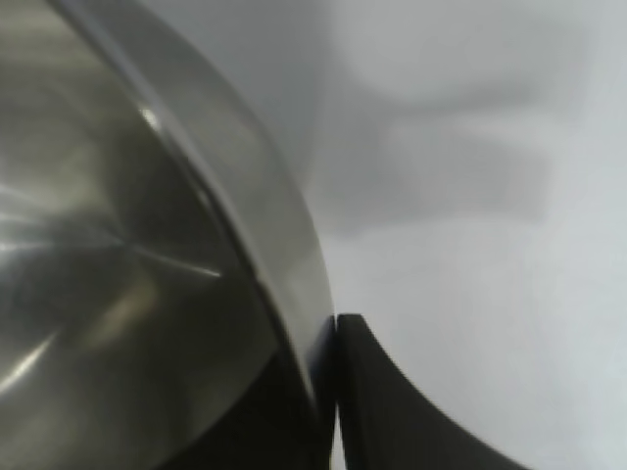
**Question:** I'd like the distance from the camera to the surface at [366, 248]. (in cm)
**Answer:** Roughly 19.1 cm.

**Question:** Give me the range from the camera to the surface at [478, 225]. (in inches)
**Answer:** The depth is 6.9 in.

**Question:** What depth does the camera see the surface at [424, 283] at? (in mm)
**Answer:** 187 mm.

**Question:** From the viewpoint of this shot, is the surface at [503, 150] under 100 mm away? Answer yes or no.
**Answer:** No.

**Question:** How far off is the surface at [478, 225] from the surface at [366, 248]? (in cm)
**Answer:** Straight line: 4.1 cm.

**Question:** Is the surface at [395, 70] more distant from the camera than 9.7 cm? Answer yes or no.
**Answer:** Yes.

